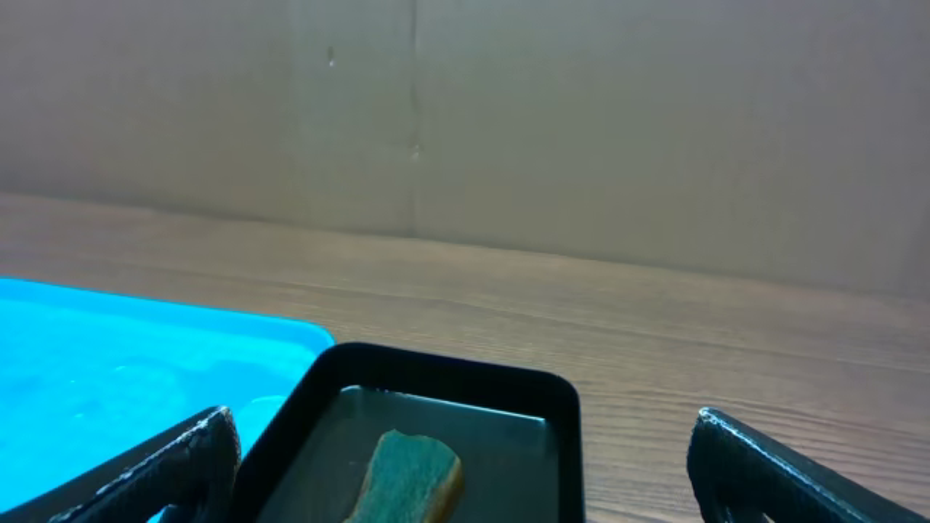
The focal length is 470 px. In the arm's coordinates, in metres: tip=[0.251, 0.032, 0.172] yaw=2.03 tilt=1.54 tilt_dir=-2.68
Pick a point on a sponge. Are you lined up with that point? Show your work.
Sponge: at (411, 477)
Going straight down, the gripper lands: below the picture
Gap right in the picture ≈ -0.020 m
Gap up in the picture ≈ 0.114 m
Picture right, in the arm's axes = (cos(yaw), sin(yaw)) = (cos(2.03), sin(2.03)) = (-0.443, 0.896)
Picture up, in the arm's axes = (-sin(yaw), cos(yaw)) = (-0.896, -0.443)
Move = gap right * picture right + gap up * picture up = -0.020 * (-0.443, 0.896) + 0.114 * (-0.896, -0.443) = (-0.093, -0.068) m
New position = tip + move = (0.251, 0.032) + (-0.093, -0.068) = (0.158, -0.036) m
Length of the move = sqrt((-0.093)^2 + (-0.068)^2) = 0.115 m
Lined up (within 0.02 m)? 0.115 >= 0.02, so no
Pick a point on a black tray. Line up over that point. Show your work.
Black tray: at (436, 366)
Going straight down, the gripper lands: below the picture
Gap right in the picture ≈ -0.011 m
Gap up in the picture ≈ 0.207 m
Picture right, in the arm's axes = (cos(yaw), sin(yaw)) = (cos(2.03), sin(2.03)) = (-0.443, 0.896)
Picture up, in the arm's axes = (-sin(yaw), cos(yaw)) = (-0.896, -0.443)
Move = gap right * picture right + gap up * picture up = -0.011 * (-0.443, 0.896) + 0.207 * (-0.896, -0.443) = (-0.181, -0.102) m
New position = tip + move = (0.251, 0.032) + (-0.181, -0.102) = (0.070, -0.070) m
Length of the move = sqrt((-0.181)^2 + (-0.102)^2) = 0.208 m
Lined up before moving (within 0.02 m)? 0.208 >= 0.02, so no
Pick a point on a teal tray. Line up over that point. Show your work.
Teal tray: at (131, 363)
Going straight down, the gripper lands: below the picture
Gap right in the picture ≈ -0.260 m
Gap up in the picture ≈ 0.231 m
Picture right, in the arm's axes = (cos(yaw), sin(yaw)) = (cos(2.03), sin(2.03)) = (-0.443, 0.896)
Picture up, in the arm's axes = (-sin(yaw), cos(yaw)) = (-0.896, -0.443)
Move = gap right * picture right + gap up * picture up = -0.260 * (-0.443, 0.896) + 0.231 * (-0.896, -0.443) = (-0.092, -0.335) m
New position = tip + move = (0.251, 0.032) + (-0.092, -0.335) = (0.159, -0.303) m
Length of the move = sqrt((-0.092)^2 + (-0.335)^2) = 0.347 m
Lined up before moving (within 0.02 m)? 0.347 >= 0.02, so no
